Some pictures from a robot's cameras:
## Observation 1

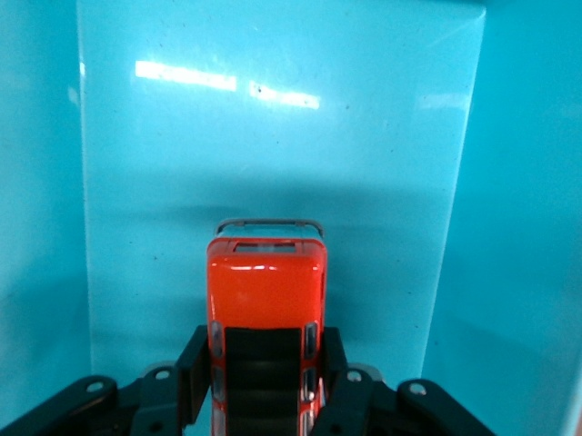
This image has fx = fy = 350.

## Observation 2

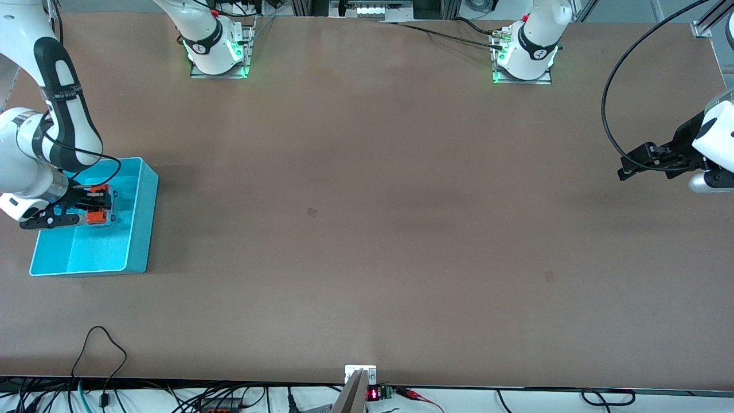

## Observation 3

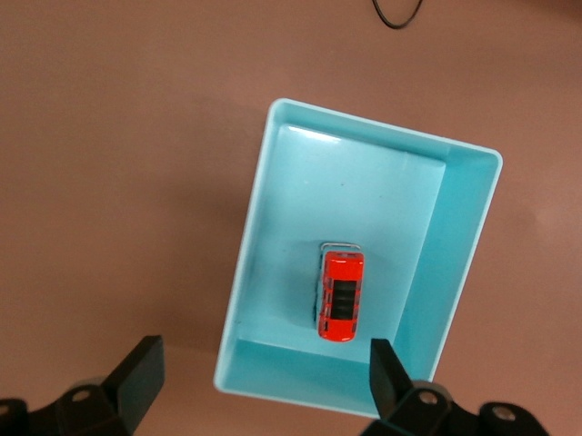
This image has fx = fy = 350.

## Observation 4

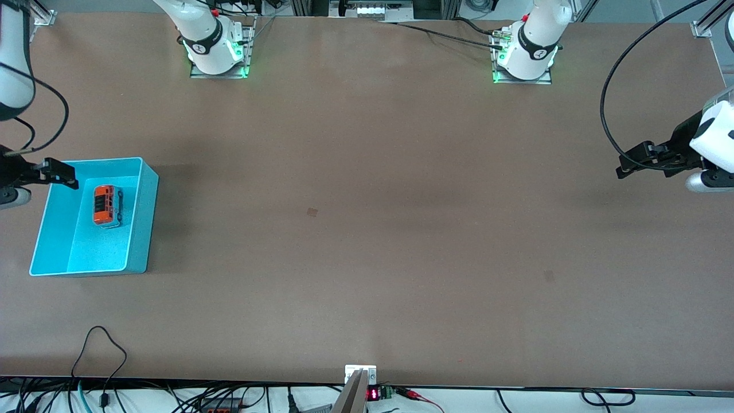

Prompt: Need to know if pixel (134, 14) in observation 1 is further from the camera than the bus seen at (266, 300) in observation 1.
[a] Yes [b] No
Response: a

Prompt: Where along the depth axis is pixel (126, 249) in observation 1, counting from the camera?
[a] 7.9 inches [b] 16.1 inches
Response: a

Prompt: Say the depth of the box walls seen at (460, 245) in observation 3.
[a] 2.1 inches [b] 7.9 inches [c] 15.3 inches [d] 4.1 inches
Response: c

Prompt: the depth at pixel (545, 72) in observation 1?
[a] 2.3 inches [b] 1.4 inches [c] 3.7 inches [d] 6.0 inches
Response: d

